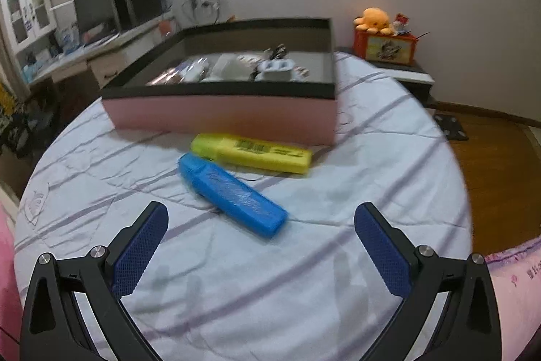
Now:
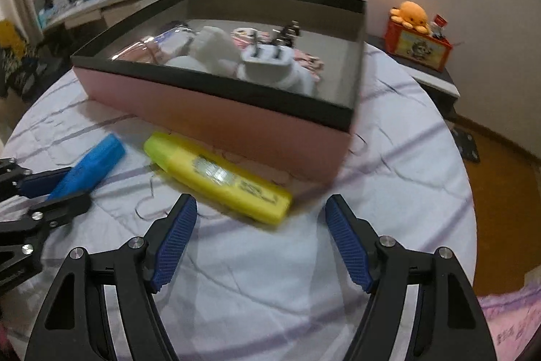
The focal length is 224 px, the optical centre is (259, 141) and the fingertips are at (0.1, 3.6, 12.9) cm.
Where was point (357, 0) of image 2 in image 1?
[323, 19]
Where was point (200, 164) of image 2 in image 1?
[243, 145]
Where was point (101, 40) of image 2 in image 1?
[121, 76]
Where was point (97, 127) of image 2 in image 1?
[136, 145]
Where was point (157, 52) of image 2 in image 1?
[180, 80]
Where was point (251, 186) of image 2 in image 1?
[283, 150]
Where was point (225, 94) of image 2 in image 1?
[253, 92]
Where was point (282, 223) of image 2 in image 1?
[309, 171]
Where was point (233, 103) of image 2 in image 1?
[259, 97]
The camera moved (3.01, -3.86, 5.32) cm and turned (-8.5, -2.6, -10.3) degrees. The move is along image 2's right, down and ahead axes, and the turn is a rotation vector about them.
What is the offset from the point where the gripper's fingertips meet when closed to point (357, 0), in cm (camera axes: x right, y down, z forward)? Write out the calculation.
In image 1: (323, 19)
Lens distortion: too large to triangulate
Depth by eye ≈ 22.1 cm
Right of the camera ≈ 12.4 cm
Down from the camera ≈ -17.8 cm
Offset = (right, down, depth) − fingertips = (12.4, -17.8, 22.1) − (0.1, 3.6, 12.9) = (12.3, -21.4, 9.2) cm
Between the fingers? no
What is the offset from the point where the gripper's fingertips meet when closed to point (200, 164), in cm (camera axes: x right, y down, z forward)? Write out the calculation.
In image 1: (243, 145)
Lens distortion: small
With the camera's turn undone = (243, 145) rotated by (8.5, 2.6, 10.3) degrees = (256, 110)
Disparity in x = 256 − 200 = 56 px
Pixels from centre = 256 − 259 = -3 px
Depth = (focal length × move right − pixels from centre × move ahead) / disparity = (224 × 3.01 − (-3) × 5.32) / 56 = (674.24 − (-15.96)) / 56 = 690.2 / 56 = 12.3 cm
Right of the camera = (x − centre x) × depth / focal length = (200 − 259) × 12.3 / 224 = -3.2 cm
Down from the camera = (y − centre y) × depth / focal length = (164 − 141) × 12.3 / 224 = 1.3 cm
Offset = (right, down, depth) − fingertips = (-3.2, 1.3, 12.3) − (0.1, 3.6, 12.9) = (-3.3, -2.3, -0.6) cm
Between the fingers? no
